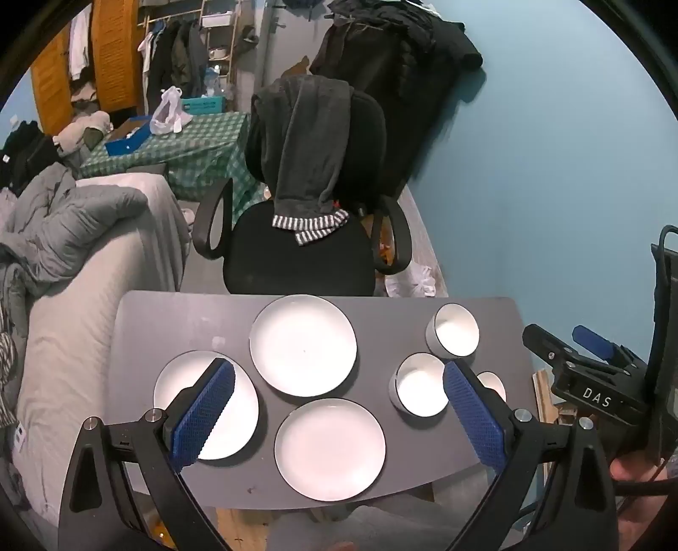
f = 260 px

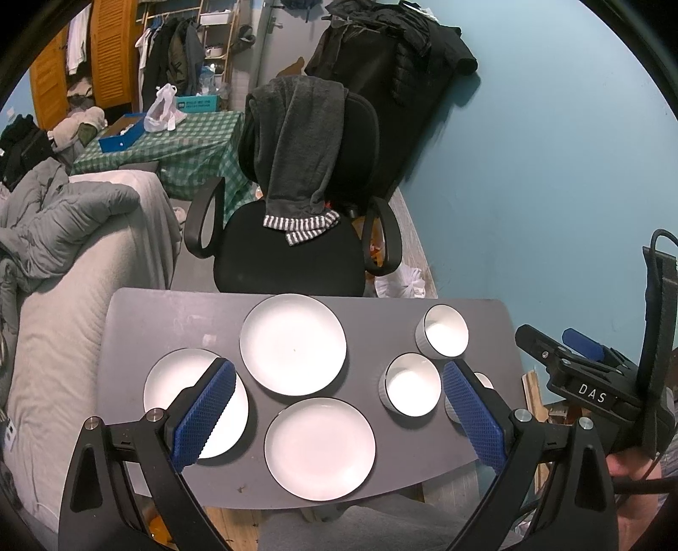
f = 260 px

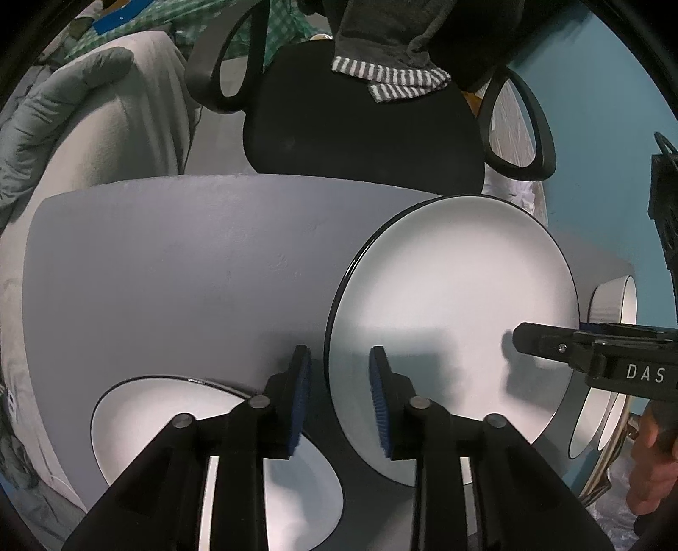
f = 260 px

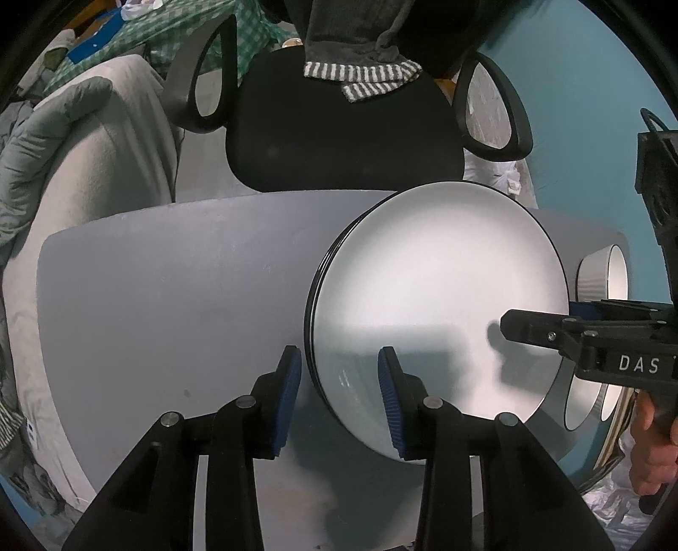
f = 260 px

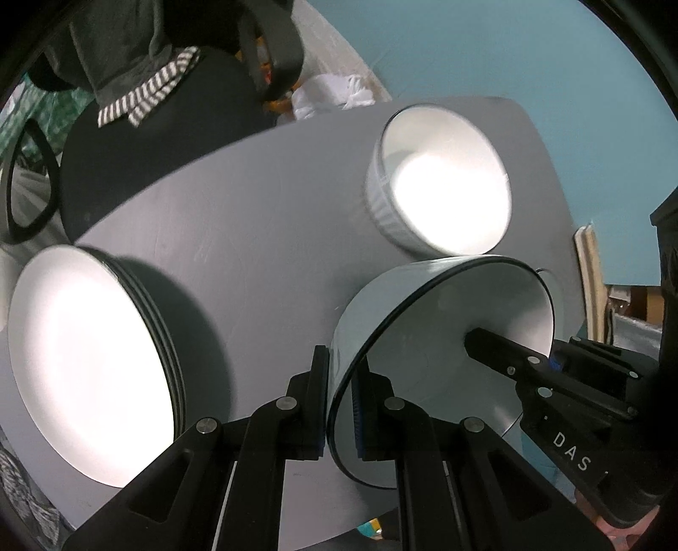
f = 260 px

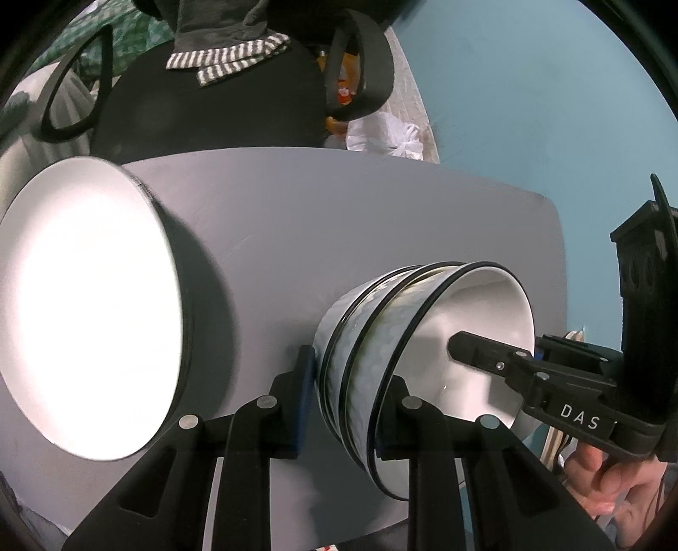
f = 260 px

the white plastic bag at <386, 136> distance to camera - 0.582 meters
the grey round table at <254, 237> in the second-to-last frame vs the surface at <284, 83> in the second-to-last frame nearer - the grey round table at <254, 237> in the second-to-last frame
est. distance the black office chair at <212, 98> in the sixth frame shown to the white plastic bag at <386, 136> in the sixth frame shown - 0.431 meters
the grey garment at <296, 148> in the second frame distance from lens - 0.716 meters
